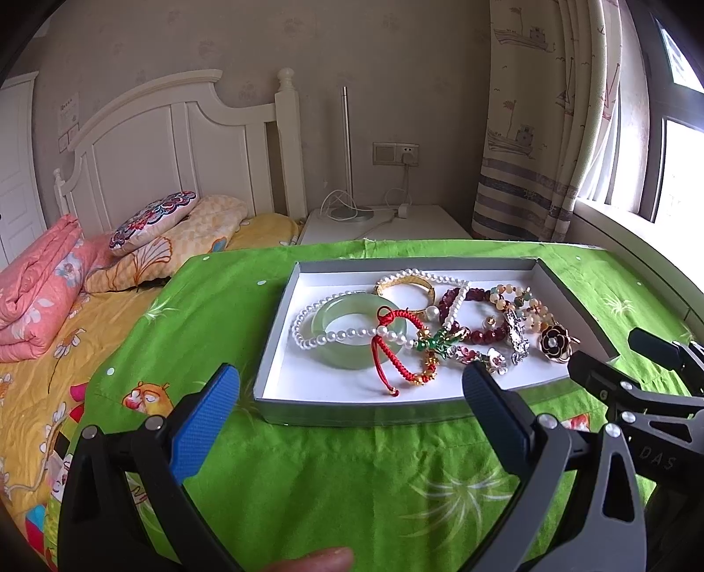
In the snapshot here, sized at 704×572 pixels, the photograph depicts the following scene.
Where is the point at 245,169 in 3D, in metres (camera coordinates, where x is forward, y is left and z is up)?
(0.890, 0.392, 0.452)

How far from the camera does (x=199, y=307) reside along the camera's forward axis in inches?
10.74

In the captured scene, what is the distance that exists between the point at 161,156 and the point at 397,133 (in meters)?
0.954

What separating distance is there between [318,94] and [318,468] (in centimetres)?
103.7

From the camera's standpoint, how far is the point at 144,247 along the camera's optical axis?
638mm

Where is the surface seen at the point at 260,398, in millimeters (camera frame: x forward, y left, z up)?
(146, 54, -65)

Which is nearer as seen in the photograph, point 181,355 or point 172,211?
point 181,355

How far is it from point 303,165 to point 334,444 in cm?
97.8

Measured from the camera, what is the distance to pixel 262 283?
302 mm

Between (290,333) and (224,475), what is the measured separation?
0.134 m

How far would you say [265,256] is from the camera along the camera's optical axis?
362 millimetres

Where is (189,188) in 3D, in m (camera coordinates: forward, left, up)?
(0.909, 0.657, 0.411)

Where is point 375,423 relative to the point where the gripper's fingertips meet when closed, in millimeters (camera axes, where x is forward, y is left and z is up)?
(25, -16, -49)

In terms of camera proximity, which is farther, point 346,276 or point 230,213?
point 230,213

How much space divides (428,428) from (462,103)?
1079 mm

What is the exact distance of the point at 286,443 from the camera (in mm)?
150

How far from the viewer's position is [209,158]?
851 millimetres

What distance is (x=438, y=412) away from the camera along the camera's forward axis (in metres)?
0.149

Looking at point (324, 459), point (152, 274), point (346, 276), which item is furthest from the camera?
point (152, 274)

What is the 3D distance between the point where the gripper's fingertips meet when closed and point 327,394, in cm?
6.6

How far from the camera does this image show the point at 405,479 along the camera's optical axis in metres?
0.128

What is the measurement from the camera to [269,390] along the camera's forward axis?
171mm

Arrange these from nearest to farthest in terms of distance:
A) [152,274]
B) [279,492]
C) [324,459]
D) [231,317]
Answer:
1. [279,492]
2. [324,459]
3. [231,317]
4. [152,274]

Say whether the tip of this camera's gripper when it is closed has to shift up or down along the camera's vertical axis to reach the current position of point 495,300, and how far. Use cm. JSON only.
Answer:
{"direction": "up", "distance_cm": 2.5}

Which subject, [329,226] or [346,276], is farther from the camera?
[329,226]

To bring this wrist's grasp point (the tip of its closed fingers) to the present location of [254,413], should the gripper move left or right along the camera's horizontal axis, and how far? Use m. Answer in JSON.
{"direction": "left", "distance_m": 0.067}

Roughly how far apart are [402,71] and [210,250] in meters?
0.894
